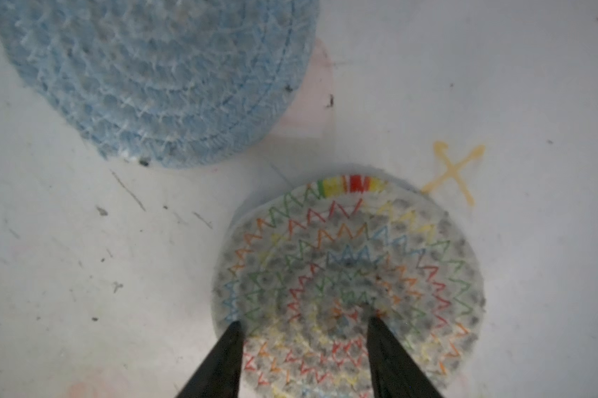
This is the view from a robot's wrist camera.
Distance of the whitish spiral coaster near column 352, row 249 from the lens?
89 millimetres
Tell me how far the end effector's fingertips are from the blue woven coaster near column 168, row 62.
103 millimetres
Side of the whitish spiral coaster near column 352, row 249 with respect to the end effector: left or right?
right
